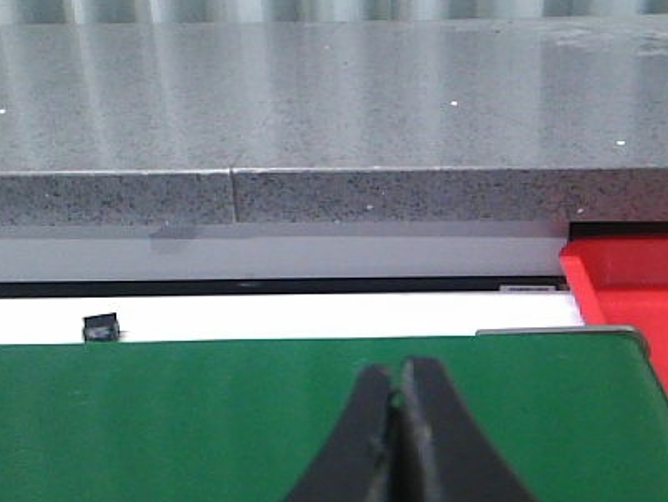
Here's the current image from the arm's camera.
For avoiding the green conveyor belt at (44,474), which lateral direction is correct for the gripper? right
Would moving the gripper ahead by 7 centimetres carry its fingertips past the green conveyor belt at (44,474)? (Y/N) N
